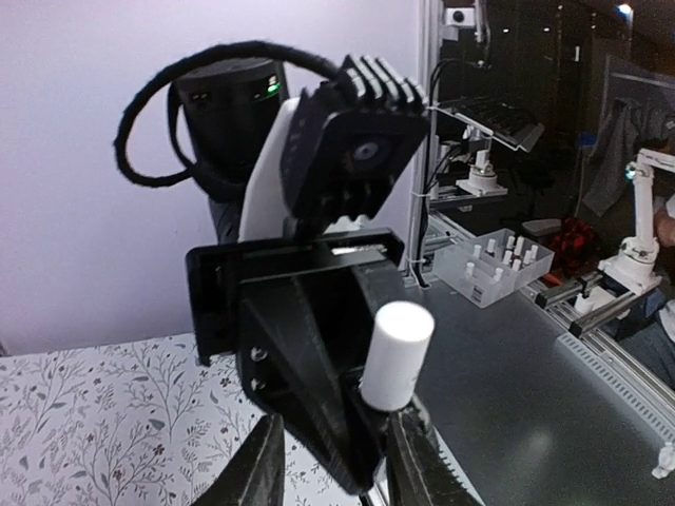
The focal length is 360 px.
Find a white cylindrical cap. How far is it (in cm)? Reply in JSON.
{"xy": [404, 326], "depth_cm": 9.0}
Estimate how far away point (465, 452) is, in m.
0.418
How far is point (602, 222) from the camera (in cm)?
121.2
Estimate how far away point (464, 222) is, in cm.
120.9
